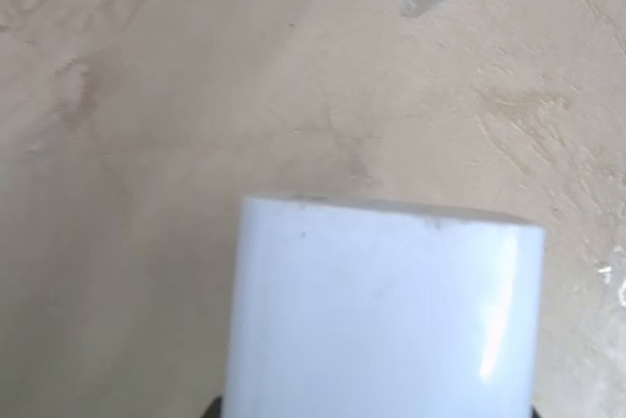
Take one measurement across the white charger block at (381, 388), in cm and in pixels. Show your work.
True size ≈ 4.5 cm
Edge pixels: (226, 374), (531, 402)
Size in the image = √((531 - 226)² + (402 - 374)²) = 306 px
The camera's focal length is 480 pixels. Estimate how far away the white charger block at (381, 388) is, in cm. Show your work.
Distance = focal length × true size / size in the image = 480 × 4.5 / 306 = 7.1 cm
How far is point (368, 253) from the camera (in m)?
0.068
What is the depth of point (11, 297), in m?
0.181
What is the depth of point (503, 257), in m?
0.069
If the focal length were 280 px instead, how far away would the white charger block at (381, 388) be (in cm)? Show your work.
Distance = focal length × true size / size in the image = 280 × 4.5 / 306 = 4.1 cm
